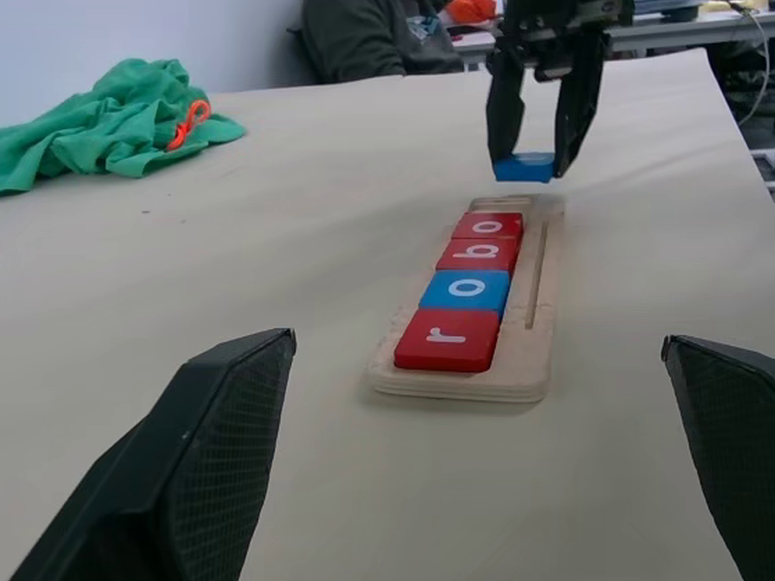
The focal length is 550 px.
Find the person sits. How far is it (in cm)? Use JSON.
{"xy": [374, 29], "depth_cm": 93.5}
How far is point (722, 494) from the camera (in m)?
0.083
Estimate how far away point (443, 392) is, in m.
0.182
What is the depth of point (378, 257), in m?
0.279
